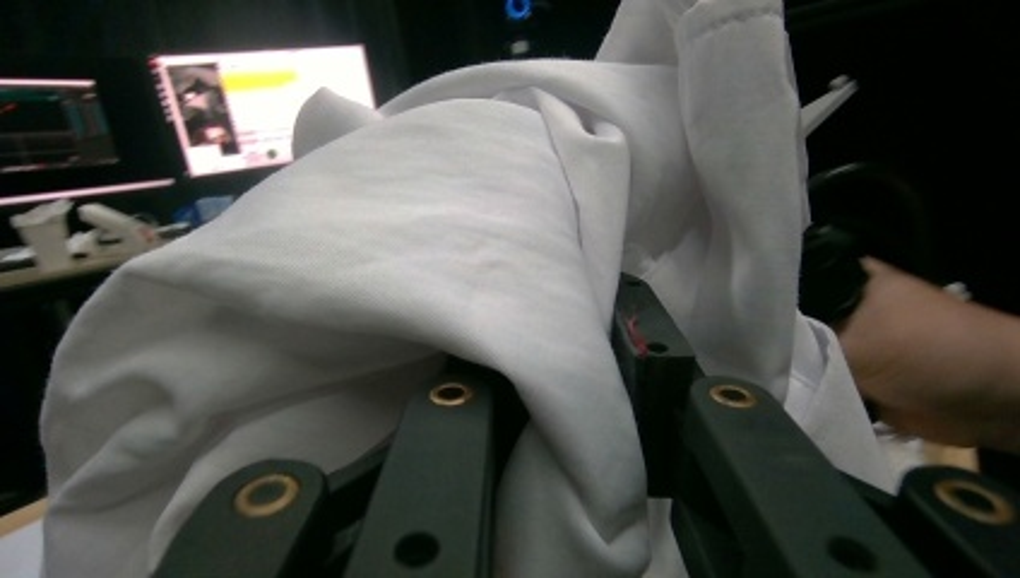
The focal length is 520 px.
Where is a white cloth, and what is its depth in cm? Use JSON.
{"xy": [443, 234], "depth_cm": 8.4}
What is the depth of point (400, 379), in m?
0.09
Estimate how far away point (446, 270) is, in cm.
8.0
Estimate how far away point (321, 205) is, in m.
0.09
